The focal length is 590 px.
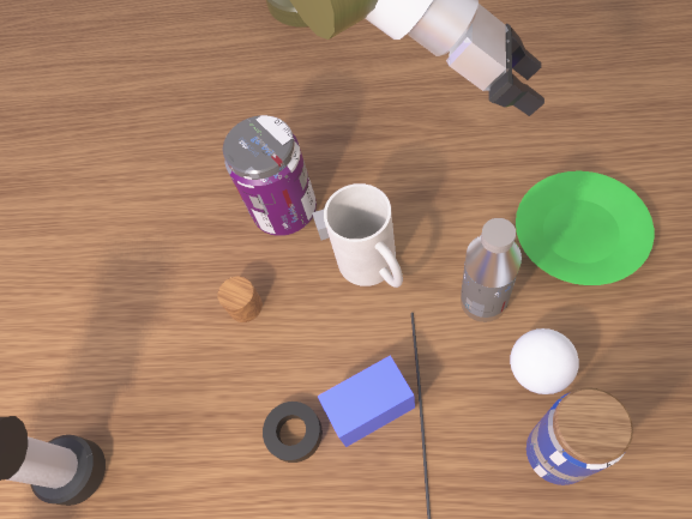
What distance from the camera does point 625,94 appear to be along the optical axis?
78.0 centimetres

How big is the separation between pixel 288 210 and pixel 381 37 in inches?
13.84

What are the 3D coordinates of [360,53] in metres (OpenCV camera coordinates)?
(0.021, -0.304, 0.872)

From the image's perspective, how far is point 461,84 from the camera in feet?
2.70

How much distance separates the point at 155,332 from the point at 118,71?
0.45 meters

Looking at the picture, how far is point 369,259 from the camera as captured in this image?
25.22 inches

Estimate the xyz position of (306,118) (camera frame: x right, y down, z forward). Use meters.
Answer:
(-0.056, -0.199, 0.829)

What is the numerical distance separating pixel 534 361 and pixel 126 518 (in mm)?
453

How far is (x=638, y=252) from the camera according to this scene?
0.66 m

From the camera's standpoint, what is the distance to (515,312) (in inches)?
26.09

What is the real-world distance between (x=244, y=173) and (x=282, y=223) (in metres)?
0.10

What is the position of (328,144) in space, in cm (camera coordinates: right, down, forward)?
(-2.5, -15.7, 80.4)

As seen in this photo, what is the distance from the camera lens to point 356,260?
2.106 feet

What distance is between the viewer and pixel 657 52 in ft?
2.64

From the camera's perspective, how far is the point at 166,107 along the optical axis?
87.2cm

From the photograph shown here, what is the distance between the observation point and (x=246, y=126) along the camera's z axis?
655 millimetres
